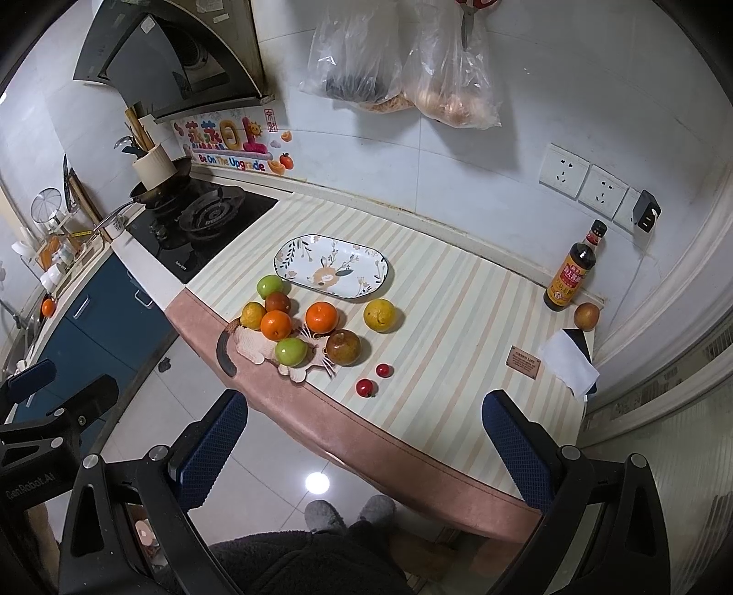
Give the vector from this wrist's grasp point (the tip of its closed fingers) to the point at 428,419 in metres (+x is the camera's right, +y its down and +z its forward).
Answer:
(0.110, 0.150, 0.329)

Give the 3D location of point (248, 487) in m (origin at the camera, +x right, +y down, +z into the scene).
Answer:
(-0.525, 0.793, 1.020)

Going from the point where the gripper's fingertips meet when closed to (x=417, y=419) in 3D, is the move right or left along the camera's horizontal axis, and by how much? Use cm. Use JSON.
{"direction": "right", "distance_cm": 9.0}

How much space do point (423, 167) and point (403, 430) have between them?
1.798ft

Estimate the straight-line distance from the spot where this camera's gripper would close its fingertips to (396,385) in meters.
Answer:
0.384

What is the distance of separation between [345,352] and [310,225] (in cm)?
42.8

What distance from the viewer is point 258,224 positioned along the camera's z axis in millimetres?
782

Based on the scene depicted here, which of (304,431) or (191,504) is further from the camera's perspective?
(304,431)

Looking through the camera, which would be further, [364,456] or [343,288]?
[343,288]

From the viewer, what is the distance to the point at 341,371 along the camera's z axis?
518 millimetres

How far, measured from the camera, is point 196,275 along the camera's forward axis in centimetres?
68.4

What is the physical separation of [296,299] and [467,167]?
1.545 feet

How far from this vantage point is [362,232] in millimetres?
730

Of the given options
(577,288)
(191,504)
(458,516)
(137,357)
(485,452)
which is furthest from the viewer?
(137,357)

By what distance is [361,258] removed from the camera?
658 millimetres

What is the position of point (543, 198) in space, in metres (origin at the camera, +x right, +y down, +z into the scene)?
(0.363, -0.229, 0.460)

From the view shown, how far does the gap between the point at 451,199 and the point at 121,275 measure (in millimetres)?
1406

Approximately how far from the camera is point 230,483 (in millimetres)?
1025

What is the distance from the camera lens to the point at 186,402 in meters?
1.255

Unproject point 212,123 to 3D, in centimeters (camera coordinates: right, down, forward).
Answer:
(-58.0, -71.6, 78.8)

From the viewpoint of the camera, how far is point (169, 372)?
1348 millimetres

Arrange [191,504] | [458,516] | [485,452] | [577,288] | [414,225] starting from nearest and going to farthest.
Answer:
[191,504]
[458,516]
[485,452]
[577,288]
[414,225]

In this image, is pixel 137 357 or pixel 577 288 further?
pixel 137 357

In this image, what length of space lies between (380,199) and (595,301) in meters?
0.623

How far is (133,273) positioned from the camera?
0.722 metres

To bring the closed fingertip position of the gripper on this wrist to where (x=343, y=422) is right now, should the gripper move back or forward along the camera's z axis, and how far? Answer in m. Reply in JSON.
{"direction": "forward", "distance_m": 0.333}

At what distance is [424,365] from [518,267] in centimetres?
35.0
